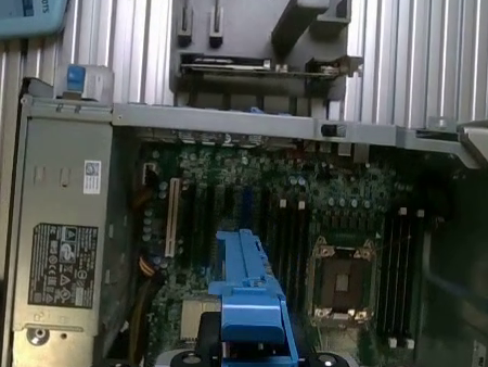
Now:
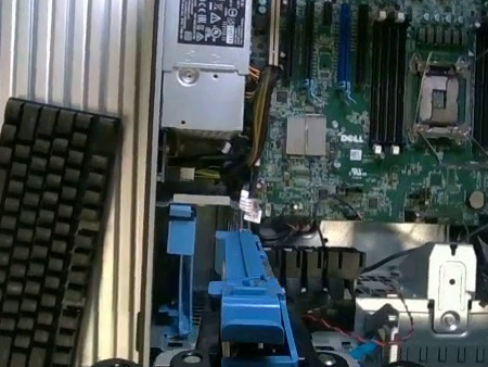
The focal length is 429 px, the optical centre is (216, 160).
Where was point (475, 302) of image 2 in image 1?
out of view
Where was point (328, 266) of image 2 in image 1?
out of view
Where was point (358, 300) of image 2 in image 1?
out of view
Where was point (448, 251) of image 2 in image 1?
out of view
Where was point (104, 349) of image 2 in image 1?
out of view
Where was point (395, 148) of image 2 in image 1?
hidden
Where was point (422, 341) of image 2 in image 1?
out of view
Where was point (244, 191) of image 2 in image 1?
out of view
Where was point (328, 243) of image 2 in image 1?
out of view
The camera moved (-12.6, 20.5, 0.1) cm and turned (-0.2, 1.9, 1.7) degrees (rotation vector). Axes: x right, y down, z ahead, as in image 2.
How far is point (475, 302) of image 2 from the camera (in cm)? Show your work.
Match in image 1: out of view, so can't triangulate
Depth by eye ~ 40.7 cm
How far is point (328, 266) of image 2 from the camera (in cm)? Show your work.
Match in image 1: out of view, so can't triangulate
Depth by eye ~ 40.9 cm
